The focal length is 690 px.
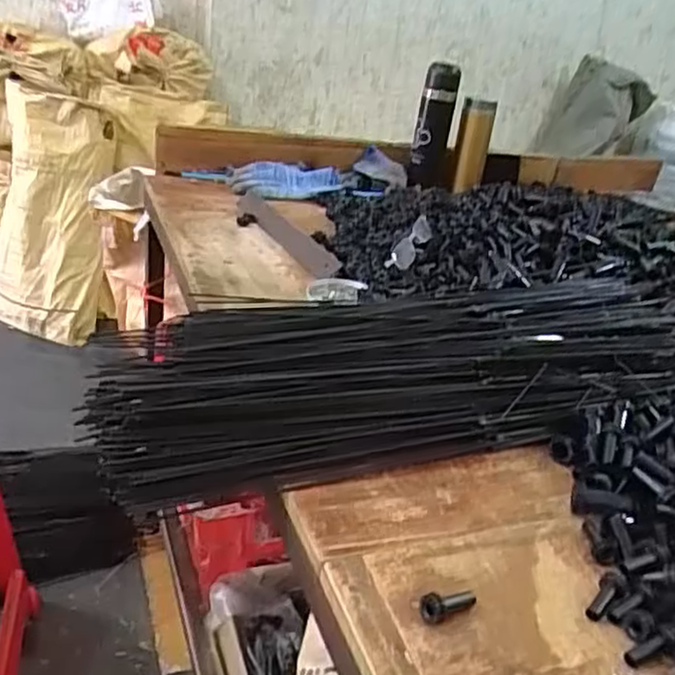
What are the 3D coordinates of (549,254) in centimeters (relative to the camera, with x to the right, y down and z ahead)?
(30.2, -11.7, 98.4)

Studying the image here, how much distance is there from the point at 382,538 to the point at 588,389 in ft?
0.856

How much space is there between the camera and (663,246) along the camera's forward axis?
103.2 centimetres

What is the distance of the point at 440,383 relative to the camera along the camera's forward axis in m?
0.610

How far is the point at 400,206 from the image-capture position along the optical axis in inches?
40.20

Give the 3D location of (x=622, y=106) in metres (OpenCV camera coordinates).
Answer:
(1.077, -0.874, 2.614)

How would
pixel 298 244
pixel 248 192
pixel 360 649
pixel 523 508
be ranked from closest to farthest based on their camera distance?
pixel 360 649 → pixel 523 508 → pixel 298 244 → pixel 248 192

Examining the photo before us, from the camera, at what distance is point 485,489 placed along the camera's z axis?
0.561 metres

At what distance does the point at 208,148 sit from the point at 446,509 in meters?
0.857

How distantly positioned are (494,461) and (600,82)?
247.9 centimetres

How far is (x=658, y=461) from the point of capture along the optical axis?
54.0 centimetres

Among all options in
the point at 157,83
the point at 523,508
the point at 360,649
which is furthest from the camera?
the point at 157,83

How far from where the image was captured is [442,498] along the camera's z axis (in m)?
0.544

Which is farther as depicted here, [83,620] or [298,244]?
[83,620]

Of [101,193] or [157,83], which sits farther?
[157,83]

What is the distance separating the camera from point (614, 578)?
1.567 ft

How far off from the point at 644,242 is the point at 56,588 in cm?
117.0

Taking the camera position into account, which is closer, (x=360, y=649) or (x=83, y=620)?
(x=360, y=649)

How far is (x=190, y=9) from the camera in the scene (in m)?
2.370

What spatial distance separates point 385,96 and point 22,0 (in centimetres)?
132.2

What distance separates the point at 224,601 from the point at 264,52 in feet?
6.579

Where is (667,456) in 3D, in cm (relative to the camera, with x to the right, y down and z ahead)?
(26.3, 9.5, 55.1)

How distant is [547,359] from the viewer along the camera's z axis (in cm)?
63.8
